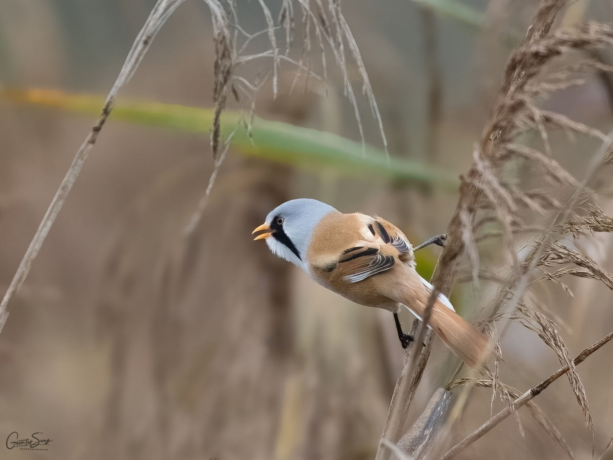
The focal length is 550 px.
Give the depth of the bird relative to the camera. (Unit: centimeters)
26.5 centimetres
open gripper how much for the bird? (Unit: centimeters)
4.2 centimetres
